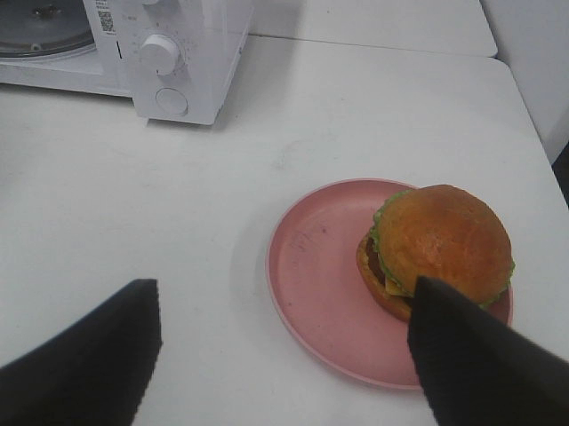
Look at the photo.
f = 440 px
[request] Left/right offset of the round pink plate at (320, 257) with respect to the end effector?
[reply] Right by 3.9 cm.
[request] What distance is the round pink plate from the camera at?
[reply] Roughly 41.8 cm.
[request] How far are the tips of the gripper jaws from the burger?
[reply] Roughly 23.5 cm.
